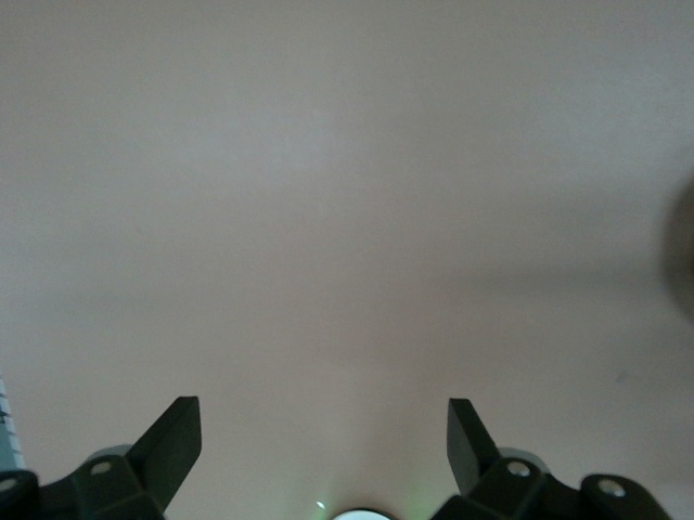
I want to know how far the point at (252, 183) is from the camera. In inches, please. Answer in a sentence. In this image, the depth of the point at (252, 183) is roughly 24.0 inches.
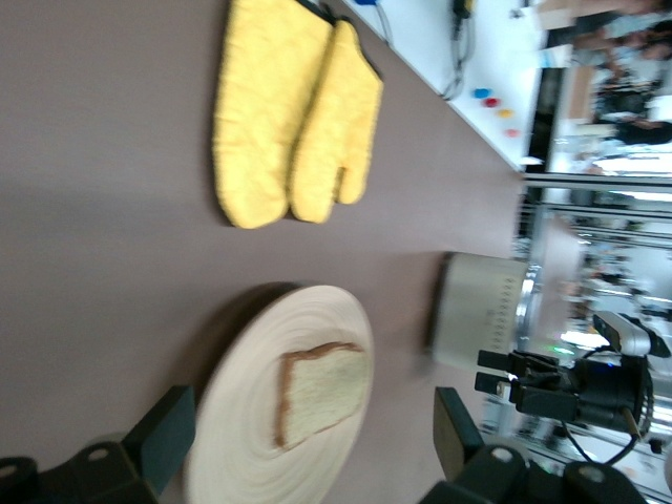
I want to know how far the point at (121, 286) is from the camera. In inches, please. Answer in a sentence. In this image, the depth of the point at (121, 286) is roughly 12.5 inches.
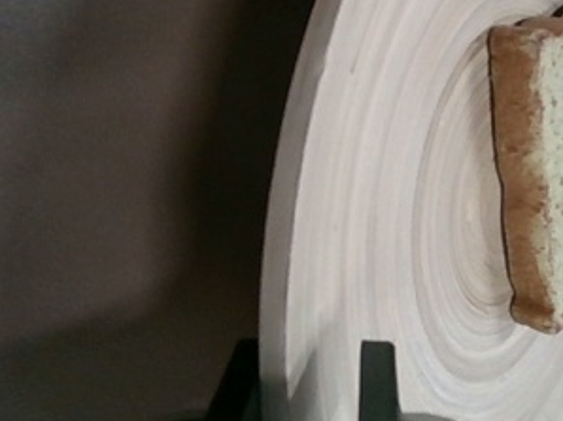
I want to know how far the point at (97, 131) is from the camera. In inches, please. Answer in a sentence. In this image, the depth of the point at (97, 131) is roughly 6.3 inches.
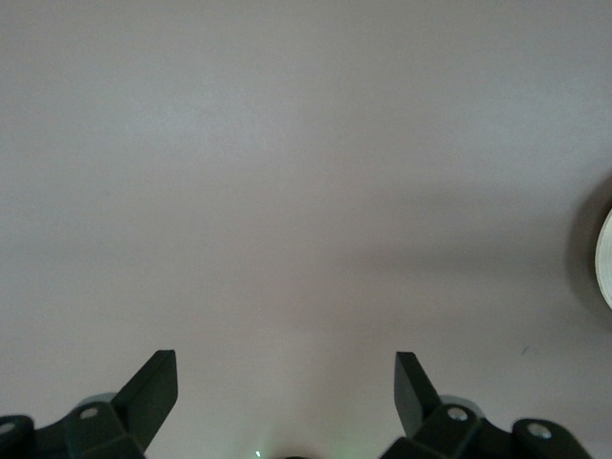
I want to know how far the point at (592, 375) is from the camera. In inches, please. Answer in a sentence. In this image, the depth of the point at (592, 375) is roughly 24.9 inches.
